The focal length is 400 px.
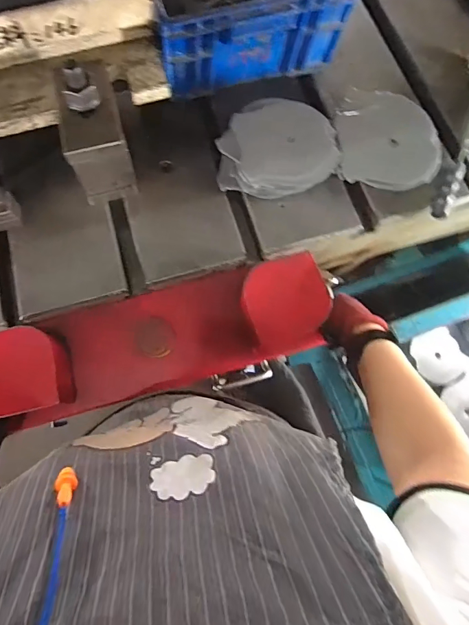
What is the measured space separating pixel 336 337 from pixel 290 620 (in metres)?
0.409

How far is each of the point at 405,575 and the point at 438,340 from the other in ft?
3.219

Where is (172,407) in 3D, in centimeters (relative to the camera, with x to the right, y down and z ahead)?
(-6.6, 9.0, 41.9)

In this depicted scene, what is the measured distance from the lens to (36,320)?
60.7cm

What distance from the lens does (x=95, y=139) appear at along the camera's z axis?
19.91 inches

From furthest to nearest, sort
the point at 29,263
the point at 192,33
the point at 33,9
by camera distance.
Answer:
the point at 29,263 → the point at 192,33 → the point at 33,9

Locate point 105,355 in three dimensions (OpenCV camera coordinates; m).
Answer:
(-0.210, 0.062, 0.643)

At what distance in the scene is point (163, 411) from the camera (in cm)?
42.3

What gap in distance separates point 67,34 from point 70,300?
0.391 meters

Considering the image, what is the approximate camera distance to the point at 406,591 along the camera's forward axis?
0.753 ft

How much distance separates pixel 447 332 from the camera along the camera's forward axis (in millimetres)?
1120

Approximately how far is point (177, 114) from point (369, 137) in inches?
12.91

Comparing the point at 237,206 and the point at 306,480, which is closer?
the point at 306,480

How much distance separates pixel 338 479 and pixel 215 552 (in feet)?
0.303

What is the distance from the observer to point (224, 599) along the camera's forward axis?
22.7 centimetres

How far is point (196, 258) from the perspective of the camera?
657 mm

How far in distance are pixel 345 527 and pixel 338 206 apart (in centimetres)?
53.0

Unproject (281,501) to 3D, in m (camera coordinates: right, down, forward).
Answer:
(0.025, 0.109, 0.273)

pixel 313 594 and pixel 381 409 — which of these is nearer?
pixel 313 594

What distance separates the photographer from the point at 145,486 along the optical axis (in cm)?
28.8

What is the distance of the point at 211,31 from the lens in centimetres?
54.8

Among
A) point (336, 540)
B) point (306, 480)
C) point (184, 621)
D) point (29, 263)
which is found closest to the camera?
point (184, 621)

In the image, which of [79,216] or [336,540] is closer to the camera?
[336,540]
